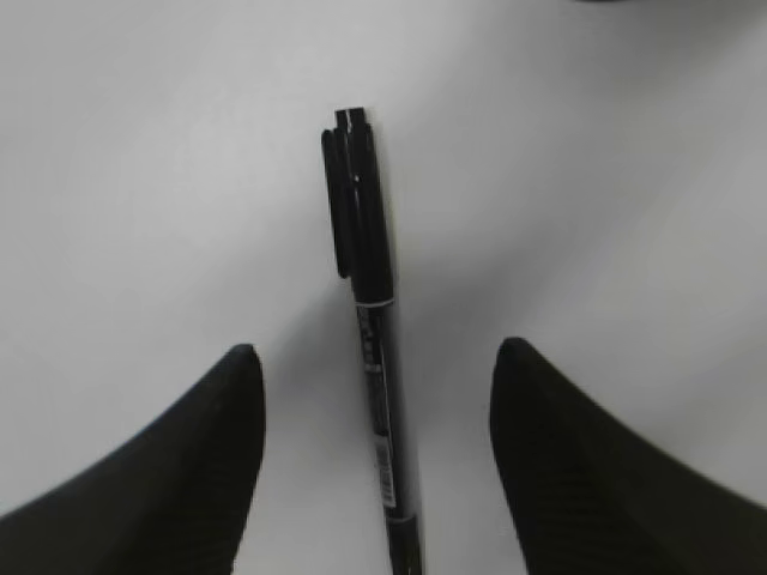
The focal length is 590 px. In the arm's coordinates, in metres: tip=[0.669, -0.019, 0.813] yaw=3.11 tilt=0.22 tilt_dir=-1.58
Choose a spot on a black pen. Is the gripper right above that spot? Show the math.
Black pen: at (361, 236)
Spot straight below the gripper: (378, 335)
Offset right in the picture ≈ -0.005 m
Offset up in the picture ≈ 0.027 m
Picture right, in the arm's axes = (cos(yaw), sin(yaw)) = (cos(3.11), sin(3.11)) = (-1.000, 0.032)
Picture up, in the arm's axes = (-sin(yaw), cos(yaw)) = (-0.032, -1.000)
Move = offset right · picture right + offset up · picture up = -0.005 · (-1.000, 0.032) + 0.027 · (-0.032, -1.000) = (0.004, -0.027) m
Target = tip + move = (0.669, -0.019) + (0.004, -0.027) = (0.673, -0.046) m
Distance to move = √(0.004² + (-0.027)²) = 0.027 m
Lined up (within 0.02 m)? 0.027 ≥ 0.02, so no
